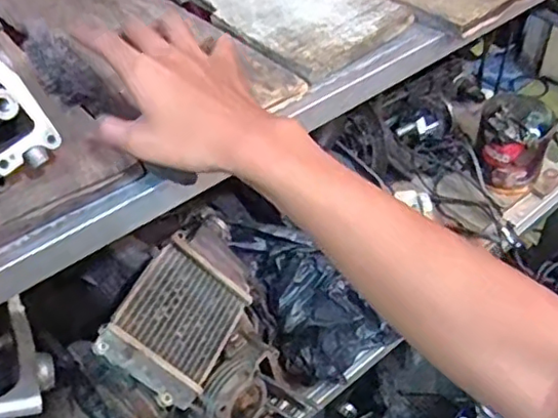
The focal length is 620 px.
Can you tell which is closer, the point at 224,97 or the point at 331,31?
the point at 224,97

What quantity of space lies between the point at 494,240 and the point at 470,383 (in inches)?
34.56

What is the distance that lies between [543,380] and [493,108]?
1032 millimetres

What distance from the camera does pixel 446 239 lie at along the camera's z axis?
37.5cm

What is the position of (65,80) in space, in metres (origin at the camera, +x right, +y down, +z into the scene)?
(-0.181, -0.110, 0.556)

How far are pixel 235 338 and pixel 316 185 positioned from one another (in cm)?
48.4

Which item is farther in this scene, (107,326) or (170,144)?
(107,326)

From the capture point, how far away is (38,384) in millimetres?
806

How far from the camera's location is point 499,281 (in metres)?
0.352

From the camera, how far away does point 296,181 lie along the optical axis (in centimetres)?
39.2

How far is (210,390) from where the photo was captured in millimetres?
772

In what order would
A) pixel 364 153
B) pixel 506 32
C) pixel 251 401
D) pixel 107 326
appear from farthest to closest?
1. pixel 506 32
2. pixel 364 153
3. pixel 251 401
4. pixel 107 326

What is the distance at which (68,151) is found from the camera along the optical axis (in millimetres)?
521

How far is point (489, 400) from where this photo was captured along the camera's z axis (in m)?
0.359

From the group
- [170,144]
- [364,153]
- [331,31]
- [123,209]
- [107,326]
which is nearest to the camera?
[170,144]

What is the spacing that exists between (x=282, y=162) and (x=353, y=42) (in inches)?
10.68

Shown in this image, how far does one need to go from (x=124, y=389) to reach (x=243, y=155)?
0.499 meters

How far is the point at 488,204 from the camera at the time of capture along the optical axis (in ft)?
3.958

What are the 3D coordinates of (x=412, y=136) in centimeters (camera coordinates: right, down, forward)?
(27.4, -14.7, 125.5)

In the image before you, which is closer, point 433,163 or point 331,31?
point 331,31

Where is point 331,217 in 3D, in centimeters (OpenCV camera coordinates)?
(3.4, 0.6, 38.9)

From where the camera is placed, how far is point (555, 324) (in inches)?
13.23

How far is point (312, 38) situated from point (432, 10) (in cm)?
13.8
